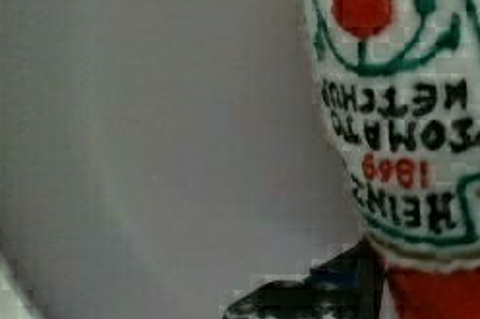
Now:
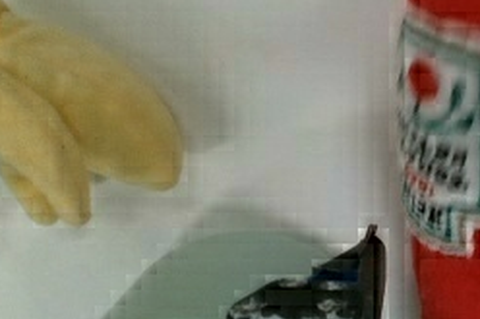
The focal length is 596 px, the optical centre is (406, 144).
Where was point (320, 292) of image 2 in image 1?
on the gripper
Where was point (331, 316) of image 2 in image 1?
on the gripper
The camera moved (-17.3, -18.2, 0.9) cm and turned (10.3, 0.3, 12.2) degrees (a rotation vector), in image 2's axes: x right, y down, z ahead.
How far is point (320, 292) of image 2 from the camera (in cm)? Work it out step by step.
Same point in image 1: it moves with the camera, so can't triangulate
Depth by eye ≈ 12.0 cm
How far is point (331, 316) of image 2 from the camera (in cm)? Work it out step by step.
Same point in image 1: it moves with the camera, so can't triangulate
Depth by eye ≈ 11.0 cm
